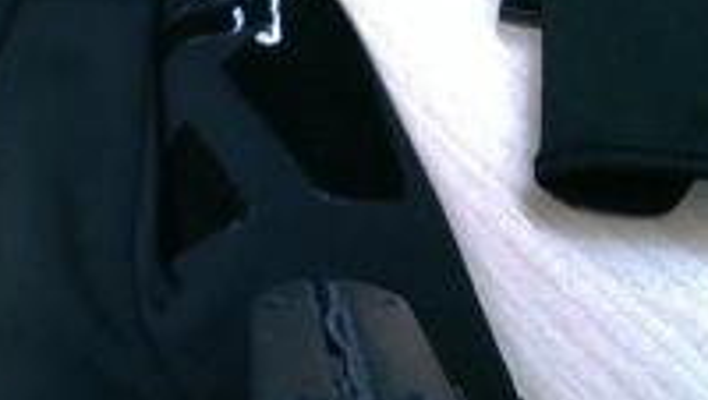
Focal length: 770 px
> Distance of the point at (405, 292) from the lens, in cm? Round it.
14 cm.
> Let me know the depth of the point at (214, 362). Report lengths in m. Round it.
0.13 m.
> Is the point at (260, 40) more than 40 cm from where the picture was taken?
Nope.
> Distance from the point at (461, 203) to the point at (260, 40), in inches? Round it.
2 in.
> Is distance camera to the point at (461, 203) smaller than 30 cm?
Yep.
